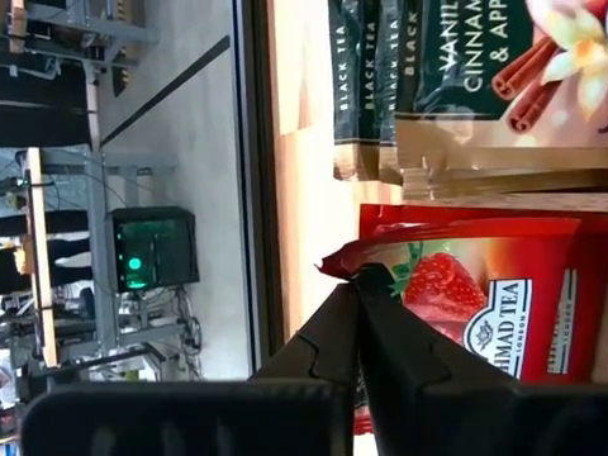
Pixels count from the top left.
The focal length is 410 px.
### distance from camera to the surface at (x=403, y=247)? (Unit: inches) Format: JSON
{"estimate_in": 4.1}

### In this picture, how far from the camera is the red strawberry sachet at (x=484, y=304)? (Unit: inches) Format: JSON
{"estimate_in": 4.2}

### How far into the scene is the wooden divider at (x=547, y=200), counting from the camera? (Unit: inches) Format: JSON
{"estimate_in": 3.7}

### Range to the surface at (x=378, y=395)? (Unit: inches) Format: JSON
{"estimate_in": 3.2}

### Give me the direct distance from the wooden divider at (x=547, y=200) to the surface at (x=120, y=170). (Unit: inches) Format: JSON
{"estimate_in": 119.5}

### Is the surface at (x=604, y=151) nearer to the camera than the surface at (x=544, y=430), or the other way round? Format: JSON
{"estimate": "surface at (x=544, y=430)"}

